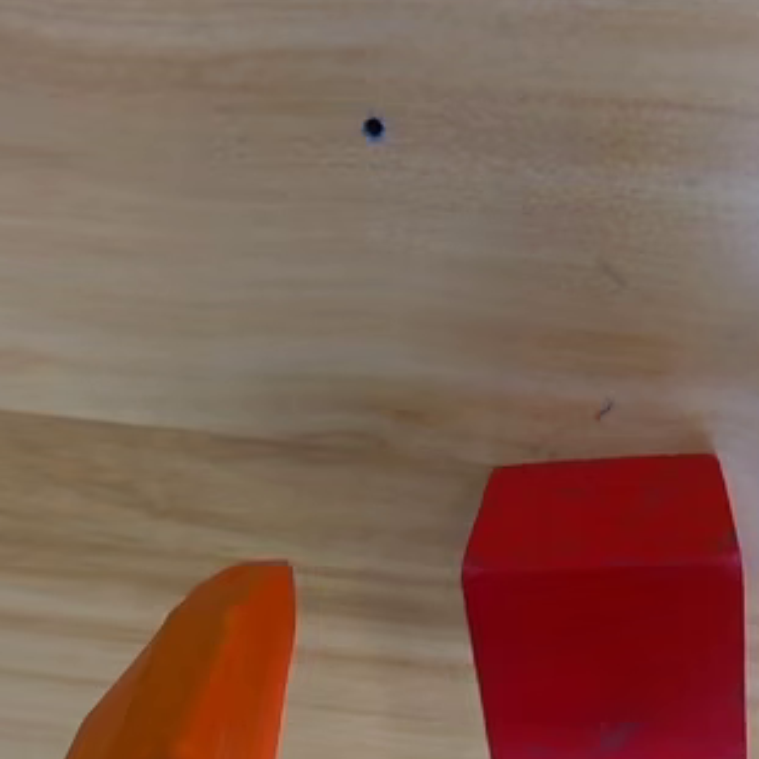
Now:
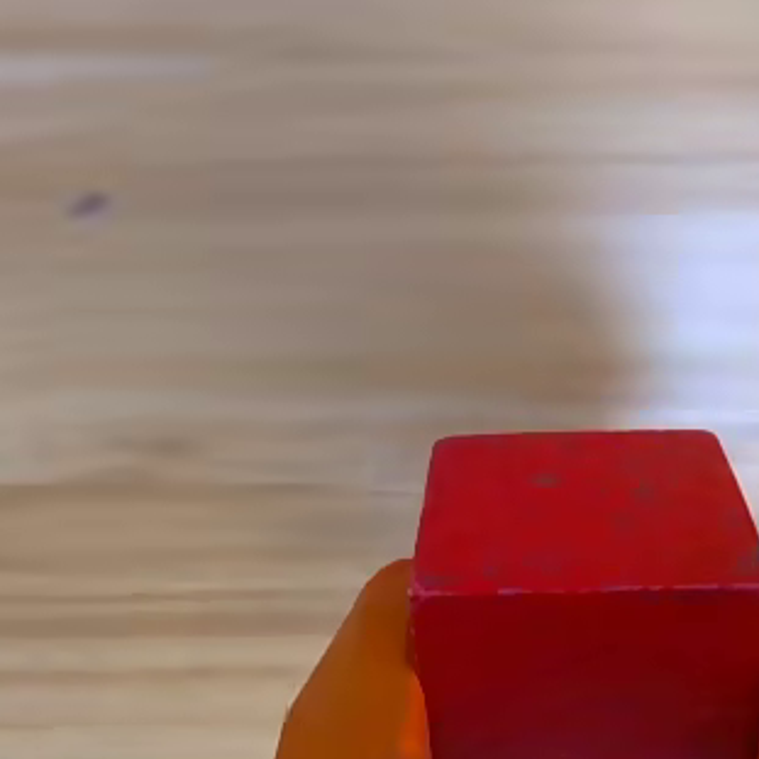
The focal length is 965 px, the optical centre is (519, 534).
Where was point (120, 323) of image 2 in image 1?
[380, 267]
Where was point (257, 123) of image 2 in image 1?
[579, 50]
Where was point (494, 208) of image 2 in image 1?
out of view
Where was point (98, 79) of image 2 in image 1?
out of view
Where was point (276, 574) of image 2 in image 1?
hidden
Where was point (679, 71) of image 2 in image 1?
out of view
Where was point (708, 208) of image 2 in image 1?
out of view
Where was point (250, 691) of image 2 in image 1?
[446, 690]
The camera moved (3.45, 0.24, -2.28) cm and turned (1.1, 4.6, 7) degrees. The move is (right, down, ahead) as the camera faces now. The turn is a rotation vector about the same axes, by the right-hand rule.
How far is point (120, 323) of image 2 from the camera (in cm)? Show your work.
Match in image 1: (380, 267)
Lens distortion: small
Corrected for the turn = (380, 267) rotated by (-1.1, -4.6, -7) degrees = (270, 306)
Disparity in x = 270 - 120 = 150 px
Pixels from centre = 270 - 519 = -249 px
Depth = (focal length * move right - pixels from centre * move ahead) / disparity = (965 * 3.45 - (-249) * (-2.28)) / 150 = (3329.25 - 567.72) / 150 = 2761.53 / 150 = 18.4 cm
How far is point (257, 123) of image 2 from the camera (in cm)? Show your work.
Match in image 1: (579, 50)
Lens distortion: small
Corrected for the turn = (579, 50) rotated by (-1.1, -4.6, -7) degrees = (444, 74)
Disparity in x = 444 - 257 = 187 px
Pixels from centre = 444 - 519 = -75 px
Depth = (focal length * move right - pixels from centre * move ahead) / disparity = (965 * 3.45 - (-75) * (-2.28)) / 187 = (3329.25 - 171) / 187 = 3158.25 / 187 = 16.9 cm
